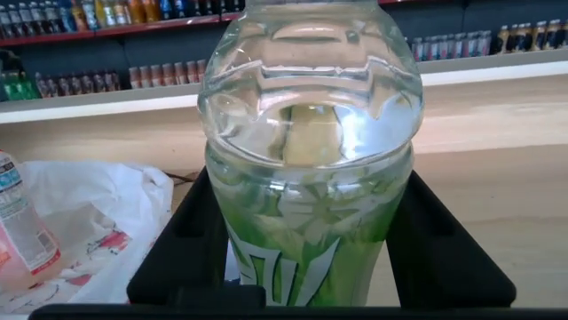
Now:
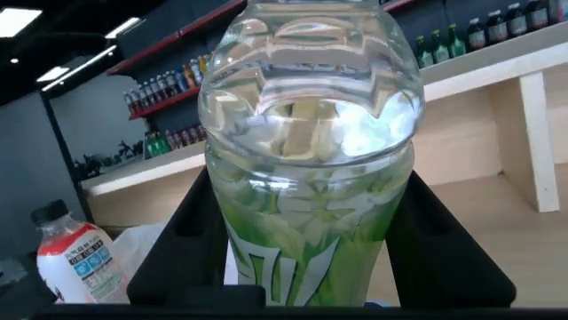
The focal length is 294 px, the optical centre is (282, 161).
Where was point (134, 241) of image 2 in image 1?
[33, 175]
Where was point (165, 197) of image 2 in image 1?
[54, 143]
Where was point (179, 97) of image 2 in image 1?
[62, 37]
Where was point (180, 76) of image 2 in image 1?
[66, 13]
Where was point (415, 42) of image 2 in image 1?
hidden
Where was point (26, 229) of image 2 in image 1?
out of view
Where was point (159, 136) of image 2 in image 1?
[24, 77]
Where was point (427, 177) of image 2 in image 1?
hidden
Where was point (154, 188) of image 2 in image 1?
[41, 130]
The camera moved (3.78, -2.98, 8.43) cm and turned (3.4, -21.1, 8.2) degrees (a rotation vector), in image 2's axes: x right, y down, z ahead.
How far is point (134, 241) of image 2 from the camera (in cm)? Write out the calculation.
Same point in image 1: (33, 175)
Lens distortion: small
Corrected for the turn = (33, 175) rotated by (-3.4, 21.1, -8.2) degrees = (183, 210)
Disparity in x = 183 - 134 = 49 px
Pixels from centre = 183 - 282 = -99 px
Depth = (focal length * move right - pixels from centre * move ahead) / disparity = (294 * 3.78 - (-99) * 8.43) / 49 = (1111.32 - (-834.57)) / 49 = 1945.89 / 49 = 39.7 cm
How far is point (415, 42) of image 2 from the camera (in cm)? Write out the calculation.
Same point in image 1: hidden, so can't triangulate
Depth: about 151.3 cm
